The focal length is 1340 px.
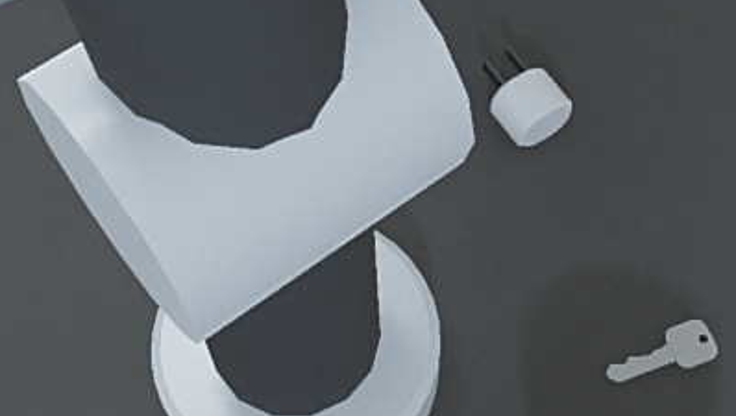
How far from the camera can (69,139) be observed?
340 millimetres

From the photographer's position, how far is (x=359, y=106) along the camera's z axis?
0.344m

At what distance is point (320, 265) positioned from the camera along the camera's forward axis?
0.398 meters

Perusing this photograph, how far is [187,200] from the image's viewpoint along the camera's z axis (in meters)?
0.329

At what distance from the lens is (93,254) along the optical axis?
22.84 inches

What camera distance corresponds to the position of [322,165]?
0.344m

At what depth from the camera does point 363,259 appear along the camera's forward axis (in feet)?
1.395

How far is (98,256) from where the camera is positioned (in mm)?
580

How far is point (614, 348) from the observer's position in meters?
0.553
